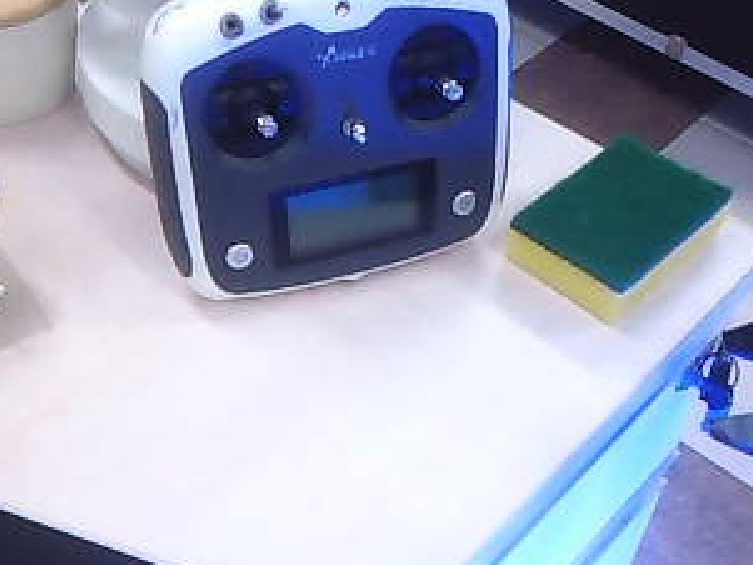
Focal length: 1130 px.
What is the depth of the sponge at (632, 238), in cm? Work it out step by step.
Actual size ≈ 7.5 cm
Edge pixels: (575, 173), (666, 277)
Size in pixels = √((666 - 575)² + (277 - 173)²) = 138 px
Depth = focal length · actual size / size in pixels = 1130 · 7.5 / 138 = 61.4 cm
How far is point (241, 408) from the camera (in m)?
0.53
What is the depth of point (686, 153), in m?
1.89
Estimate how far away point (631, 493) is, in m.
0.68
